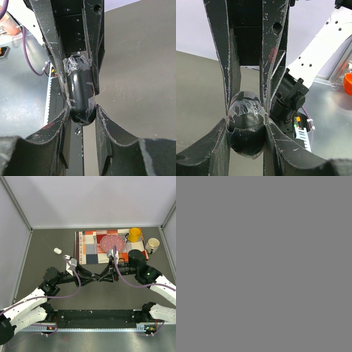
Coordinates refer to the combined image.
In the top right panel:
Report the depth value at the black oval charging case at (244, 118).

I'd estimate 110 millimeters.

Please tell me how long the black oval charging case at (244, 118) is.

44 millimeters, roughly.

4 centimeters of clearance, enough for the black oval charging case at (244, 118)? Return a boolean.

True

